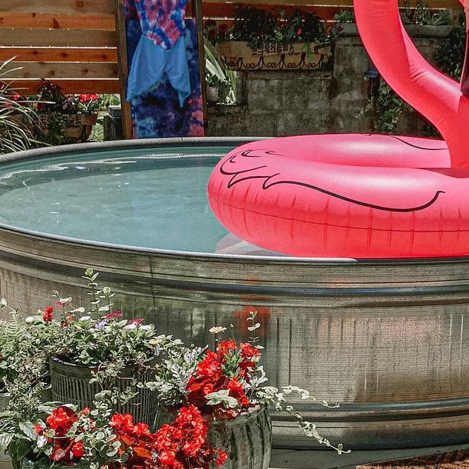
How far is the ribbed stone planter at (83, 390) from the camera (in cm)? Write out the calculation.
Opposite edges: (50, 376), (158, 402)
Real span ≈ 37.0 cm
Apparent span = √((158 - 50)² + (402 - 376)²) = 111 px
Focal length ≈ 980 px
Distance from the camera = focal length × real span / apparent span = 980 × 37.0 / 111 = 326.7 cm
